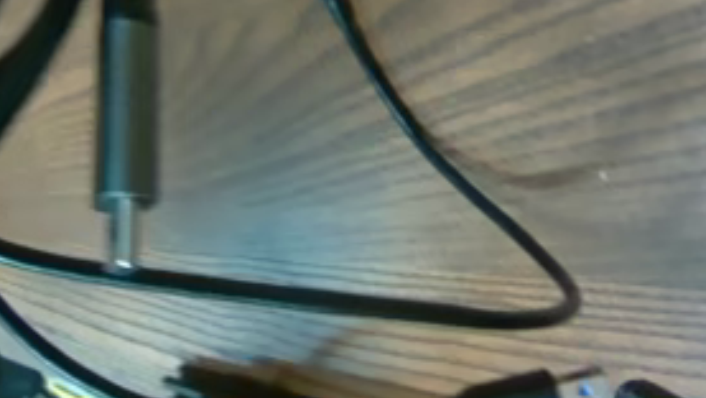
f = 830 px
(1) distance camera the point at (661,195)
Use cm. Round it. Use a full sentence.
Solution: The camera is separated from the point at (661,195) by 27 centimetres.
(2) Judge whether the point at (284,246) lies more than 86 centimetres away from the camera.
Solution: No.
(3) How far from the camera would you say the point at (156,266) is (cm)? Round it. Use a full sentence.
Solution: Relative to the camera, the point at (156,266) sits at a depth of 51 centimetres.
